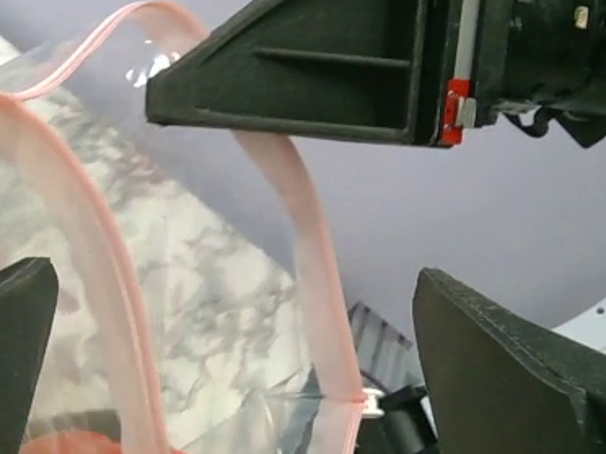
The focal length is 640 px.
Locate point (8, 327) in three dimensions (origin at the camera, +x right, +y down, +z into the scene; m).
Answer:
(-0.057, 0.020, 0.120)

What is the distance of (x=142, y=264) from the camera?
2.167 feet

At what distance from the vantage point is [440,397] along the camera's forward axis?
0.420 ft

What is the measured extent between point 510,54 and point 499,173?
0.550 m

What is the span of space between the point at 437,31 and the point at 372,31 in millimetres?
20

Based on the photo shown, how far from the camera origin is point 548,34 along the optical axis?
215mm

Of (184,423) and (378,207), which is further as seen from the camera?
(378,207)

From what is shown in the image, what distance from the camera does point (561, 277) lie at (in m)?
0.777

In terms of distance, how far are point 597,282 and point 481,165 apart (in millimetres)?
196

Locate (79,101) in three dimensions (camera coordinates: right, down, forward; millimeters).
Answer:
(-289, -162, 797)

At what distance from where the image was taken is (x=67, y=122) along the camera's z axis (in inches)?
29.49

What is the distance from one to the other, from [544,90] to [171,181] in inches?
24.63

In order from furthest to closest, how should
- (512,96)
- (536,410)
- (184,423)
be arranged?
1. (184,423)
2. (512,96)
3. (536,410)

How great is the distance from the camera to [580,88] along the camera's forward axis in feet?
0.779

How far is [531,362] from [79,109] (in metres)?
0.781

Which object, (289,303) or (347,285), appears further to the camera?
(347,285)

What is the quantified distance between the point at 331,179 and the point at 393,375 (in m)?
0.250

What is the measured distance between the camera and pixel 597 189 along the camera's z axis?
28.46 inches

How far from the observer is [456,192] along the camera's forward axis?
764mm

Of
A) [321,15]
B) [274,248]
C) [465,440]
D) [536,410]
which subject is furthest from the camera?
[274,248]

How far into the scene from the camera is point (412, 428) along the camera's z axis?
51.0cm

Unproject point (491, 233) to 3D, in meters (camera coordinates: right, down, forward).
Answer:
(0.222, 0.007, 0.776)

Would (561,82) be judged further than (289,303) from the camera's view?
No
